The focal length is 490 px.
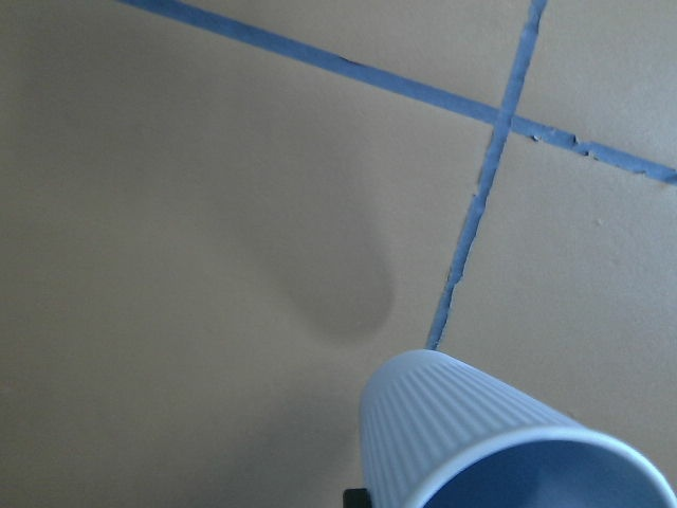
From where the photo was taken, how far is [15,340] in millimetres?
267

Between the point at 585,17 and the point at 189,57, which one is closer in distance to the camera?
the point at 189,57

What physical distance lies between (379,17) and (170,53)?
0.378ft

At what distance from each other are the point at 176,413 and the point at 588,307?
0.261 metres

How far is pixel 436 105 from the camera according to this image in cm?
28.4

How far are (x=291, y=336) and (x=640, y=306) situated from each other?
0.742 ft

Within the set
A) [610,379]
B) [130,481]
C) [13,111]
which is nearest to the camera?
[13,111]

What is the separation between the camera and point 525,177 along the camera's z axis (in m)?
0.297

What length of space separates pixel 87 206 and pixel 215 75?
3.89 inches

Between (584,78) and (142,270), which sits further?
(584,78)

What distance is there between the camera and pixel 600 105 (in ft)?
0.976

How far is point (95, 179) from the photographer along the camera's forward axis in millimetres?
264

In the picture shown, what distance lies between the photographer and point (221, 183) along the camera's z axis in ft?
0.895

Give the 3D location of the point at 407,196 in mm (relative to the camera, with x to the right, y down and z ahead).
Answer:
(40, -35, 288)

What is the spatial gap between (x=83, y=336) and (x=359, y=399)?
16.2 centimetres

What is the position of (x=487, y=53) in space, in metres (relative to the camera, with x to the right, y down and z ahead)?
(0.086, -0.118, 0.284)

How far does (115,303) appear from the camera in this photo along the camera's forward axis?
273 millimetres

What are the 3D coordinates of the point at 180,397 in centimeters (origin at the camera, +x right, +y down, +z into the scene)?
(-9.1, 8.1, 28.4)

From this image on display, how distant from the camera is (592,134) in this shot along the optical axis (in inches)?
11.78

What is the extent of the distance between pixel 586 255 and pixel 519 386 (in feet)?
0.305

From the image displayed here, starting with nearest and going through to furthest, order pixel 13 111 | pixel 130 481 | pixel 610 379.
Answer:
pixel 13 111
pixel 130 481
pixel 610 379

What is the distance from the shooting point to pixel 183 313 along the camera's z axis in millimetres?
279

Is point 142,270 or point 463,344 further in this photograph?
point 463,344
